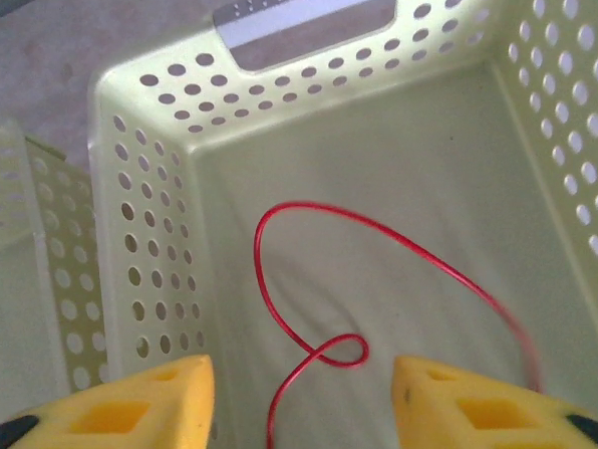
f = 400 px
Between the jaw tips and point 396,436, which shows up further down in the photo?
Point 396,436.
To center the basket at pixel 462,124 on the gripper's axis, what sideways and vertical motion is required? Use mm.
Right by 90 millimeters, up by 28 millimeters.
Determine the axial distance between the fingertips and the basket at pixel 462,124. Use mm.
152 millimeters.
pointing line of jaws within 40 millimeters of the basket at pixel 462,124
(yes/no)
No.
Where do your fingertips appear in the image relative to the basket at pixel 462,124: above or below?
Below.
